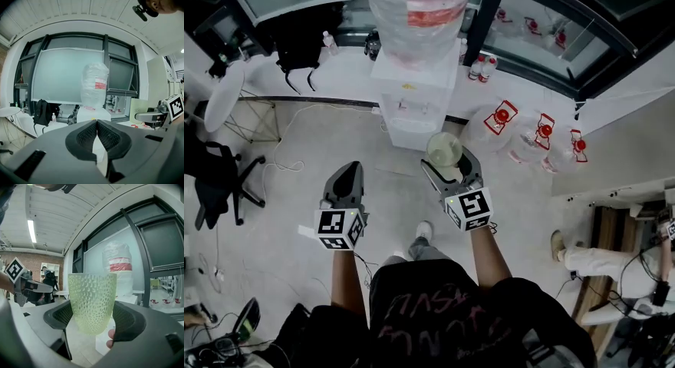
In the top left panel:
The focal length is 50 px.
What is the depth value of the spot at pixel 99,42?
I'd estimate 113.7cm.
Is the spot at pixel 90,47 nearer to the camera than the spot at pixel 73,123, or the other way round?
The closer one is the spot at pixel 73,123.
Identify whichever of the spot at pixel 131,51 and the spot at pixel 78,71 lies farther from the camera.
The spot at pixel 131,51, by depth.
